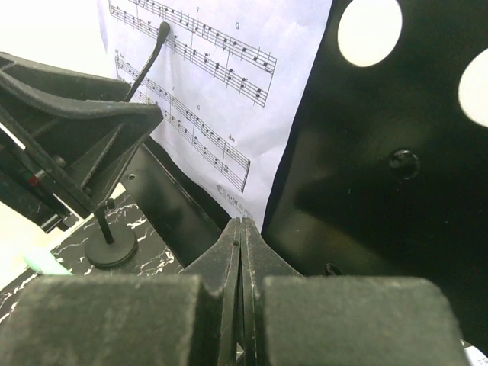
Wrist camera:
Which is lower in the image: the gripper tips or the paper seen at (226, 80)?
In the image, the gripper tips appear lower than the paper seen at (226, 80).
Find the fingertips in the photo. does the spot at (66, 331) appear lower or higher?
The spot at (66, 331) is lower in the photo.
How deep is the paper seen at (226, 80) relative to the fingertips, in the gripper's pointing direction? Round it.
About 0.06 m along the axis.
